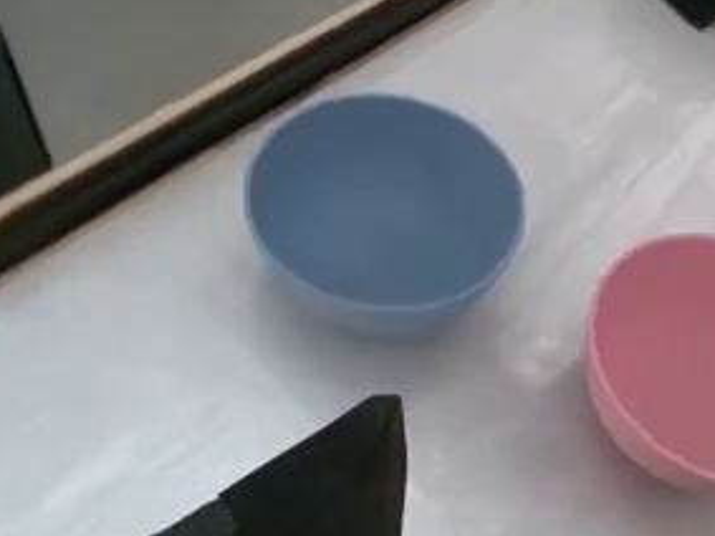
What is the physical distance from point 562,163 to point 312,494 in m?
0.529

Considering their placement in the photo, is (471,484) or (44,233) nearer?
(471,484)

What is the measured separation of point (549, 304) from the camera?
0.505 meters

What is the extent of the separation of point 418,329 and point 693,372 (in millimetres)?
175

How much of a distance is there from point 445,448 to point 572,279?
0.481 ft

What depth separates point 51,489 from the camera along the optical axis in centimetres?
42.2

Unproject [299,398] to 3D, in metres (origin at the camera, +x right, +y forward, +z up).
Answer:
(-0.030, 0.458, -0.071)

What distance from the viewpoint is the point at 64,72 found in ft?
5.424

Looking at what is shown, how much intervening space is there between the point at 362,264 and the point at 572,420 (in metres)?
0.155

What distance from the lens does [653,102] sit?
0.619 m

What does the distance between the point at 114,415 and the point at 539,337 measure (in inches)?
9.46

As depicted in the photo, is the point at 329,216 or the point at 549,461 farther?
the point at 329,216

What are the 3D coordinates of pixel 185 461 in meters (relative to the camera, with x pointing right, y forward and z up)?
(-0.085, 0.434, -0.098)

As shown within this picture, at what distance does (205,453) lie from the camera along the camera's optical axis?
0.437 meters

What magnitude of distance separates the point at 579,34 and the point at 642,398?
33.6cm

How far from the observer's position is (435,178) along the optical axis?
502 mm

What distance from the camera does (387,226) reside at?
51.3cm

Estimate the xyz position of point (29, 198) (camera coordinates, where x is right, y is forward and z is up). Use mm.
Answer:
(-180, 498, 38)

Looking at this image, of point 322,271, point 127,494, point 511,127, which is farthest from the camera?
point 511,127

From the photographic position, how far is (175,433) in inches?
17.43

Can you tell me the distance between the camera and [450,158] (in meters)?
0.493

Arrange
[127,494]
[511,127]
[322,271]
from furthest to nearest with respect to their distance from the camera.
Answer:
[511,127]
[322,271]
[127,494]
